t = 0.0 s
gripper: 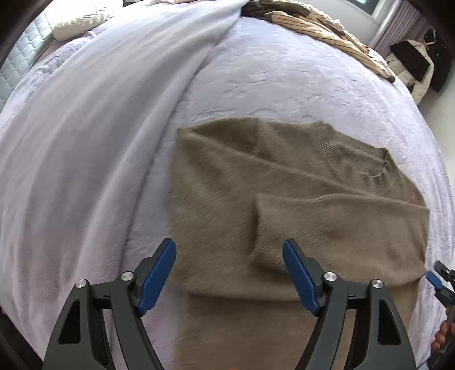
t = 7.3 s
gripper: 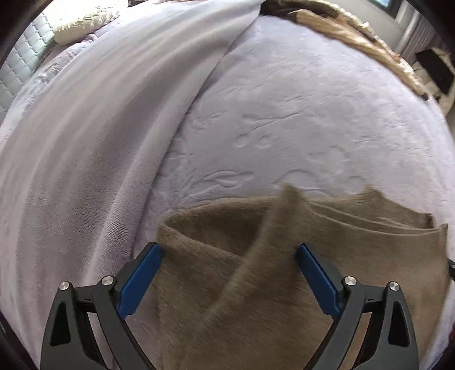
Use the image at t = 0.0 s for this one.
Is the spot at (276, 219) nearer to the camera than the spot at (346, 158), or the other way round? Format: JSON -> {"estimate": "spot at (276, 219)"}
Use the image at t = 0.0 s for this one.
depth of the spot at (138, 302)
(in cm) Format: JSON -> {"estimate_cm": 6.2}
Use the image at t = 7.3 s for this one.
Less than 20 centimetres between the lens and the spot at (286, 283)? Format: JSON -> {"estimate": true}
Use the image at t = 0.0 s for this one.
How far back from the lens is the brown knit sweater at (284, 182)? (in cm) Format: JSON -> {"estimate_cm": 18.1}
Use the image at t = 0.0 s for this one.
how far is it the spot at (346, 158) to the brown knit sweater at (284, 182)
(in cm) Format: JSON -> {"estimate_cm": 12.0}
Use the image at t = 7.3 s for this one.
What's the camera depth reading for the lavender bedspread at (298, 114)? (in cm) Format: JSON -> {"estimate_cm": 14.0}
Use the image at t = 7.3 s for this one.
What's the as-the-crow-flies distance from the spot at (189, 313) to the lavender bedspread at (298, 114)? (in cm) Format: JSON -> {"estimate_cm": 18.4}
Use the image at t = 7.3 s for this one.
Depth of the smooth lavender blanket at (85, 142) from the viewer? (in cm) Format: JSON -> {"estimate_cm": 11.2}
